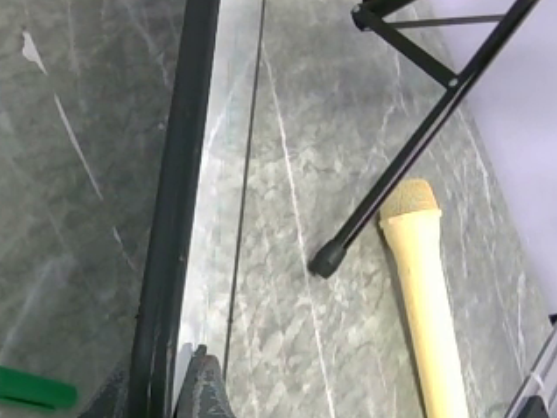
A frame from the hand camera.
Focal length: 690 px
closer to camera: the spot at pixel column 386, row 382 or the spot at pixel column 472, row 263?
the spot at pixel column 386, row 382

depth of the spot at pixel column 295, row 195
0.510 m

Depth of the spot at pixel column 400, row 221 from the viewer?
0.568 m

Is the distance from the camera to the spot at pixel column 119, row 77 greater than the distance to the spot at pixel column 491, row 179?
no

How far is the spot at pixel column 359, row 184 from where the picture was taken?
0.590 m

